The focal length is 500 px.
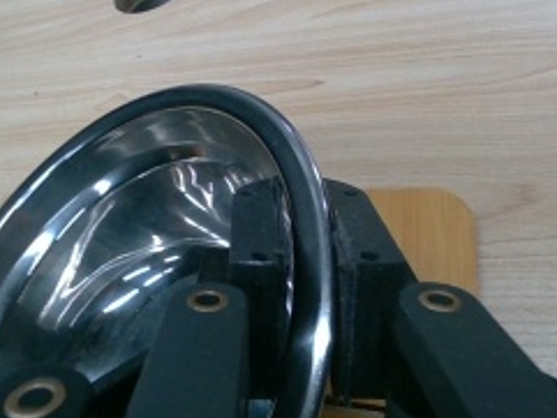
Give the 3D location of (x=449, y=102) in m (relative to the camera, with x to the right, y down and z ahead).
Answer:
(0.065, -0.041, 0.193)

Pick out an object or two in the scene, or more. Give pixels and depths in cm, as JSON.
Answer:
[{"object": "coaster", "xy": [424, 225], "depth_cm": 16.3}, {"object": "bowl", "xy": [112, 248], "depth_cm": 16.6}]

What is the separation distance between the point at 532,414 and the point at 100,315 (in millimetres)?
137

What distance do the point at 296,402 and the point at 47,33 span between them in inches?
11.79

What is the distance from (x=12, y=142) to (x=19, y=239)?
0.103m

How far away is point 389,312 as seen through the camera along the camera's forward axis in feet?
0.254

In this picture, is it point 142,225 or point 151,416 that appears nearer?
point 151,416

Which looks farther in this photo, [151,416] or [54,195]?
[54,195]

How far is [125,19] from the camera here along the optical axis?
0.928 ft

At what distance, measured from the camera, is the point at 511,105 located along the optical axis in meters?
0.186

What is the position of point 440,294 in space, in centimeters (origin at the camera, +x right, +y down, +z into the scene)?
(2.3, 1.2, 7.5)

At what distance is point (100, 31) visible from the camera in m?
0.283

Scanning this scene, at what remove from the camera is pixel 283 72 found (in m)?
0.225

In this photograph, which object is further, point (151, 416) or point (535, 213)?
point (535, 213)

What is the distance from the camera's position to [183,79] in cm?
24.0

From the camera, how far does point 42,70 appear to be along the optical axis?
274mm

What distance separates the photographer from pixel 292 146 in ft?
0.325
